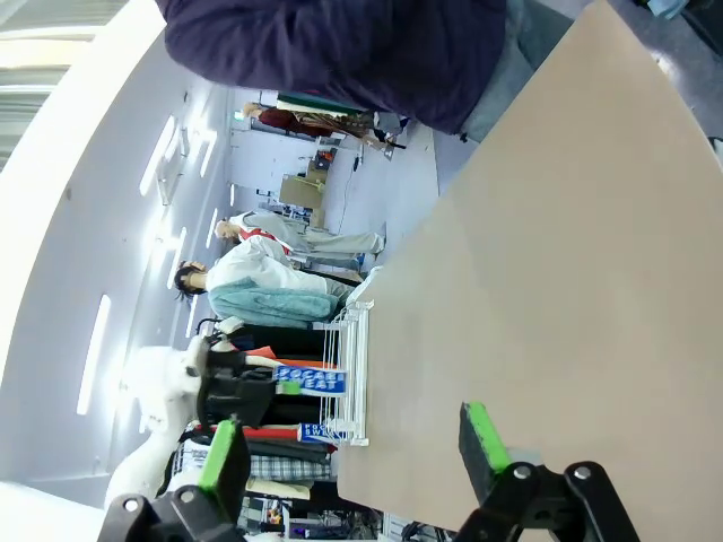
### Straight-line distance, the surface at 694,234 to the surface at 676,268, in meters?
0.039 m

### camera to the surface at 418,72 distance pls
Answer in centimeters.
69.4 cm

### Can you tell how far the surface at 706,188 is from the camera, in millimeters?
269 mm

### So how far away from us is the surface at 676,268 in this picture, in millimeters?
309 mm

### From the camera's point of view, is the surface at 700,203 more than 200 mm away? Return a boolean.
true

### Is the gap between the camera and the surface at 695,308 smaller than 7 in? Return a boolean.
false

